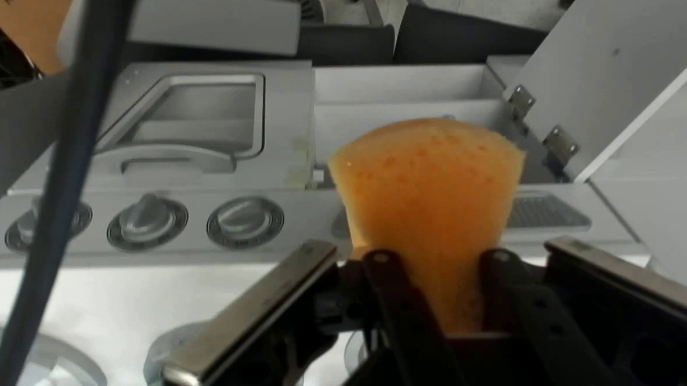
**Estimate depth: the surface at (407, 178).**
14.8 centimetres

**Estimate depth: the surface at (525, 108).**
47.5 centimetres

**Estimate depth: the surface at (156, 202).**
33.2 centimetres

